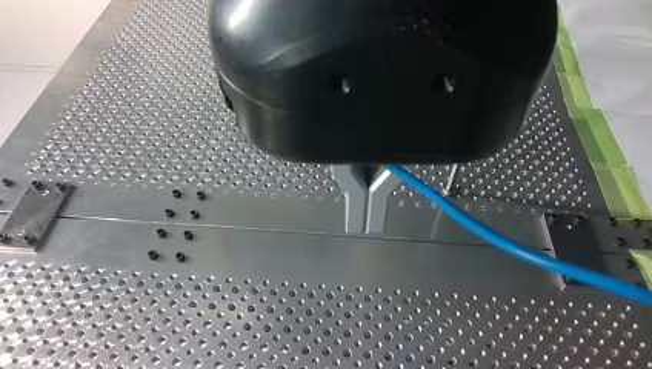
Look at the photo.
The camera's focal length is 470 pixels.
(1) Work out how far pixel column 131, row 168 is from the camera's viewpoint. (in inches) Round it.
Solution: About 24 inches.
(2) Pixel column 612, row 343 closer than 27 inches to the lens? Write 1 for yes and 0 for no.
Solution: 1
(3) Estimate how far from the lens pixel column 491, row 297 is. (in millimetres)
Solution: It's roughly 494 millimetres from the lens.
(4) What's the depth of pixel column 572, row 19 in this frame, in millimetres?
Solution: Its depth is about 881 millimetres.
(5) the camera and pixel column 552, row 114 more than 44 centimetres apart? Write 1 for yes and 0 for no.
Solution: 1
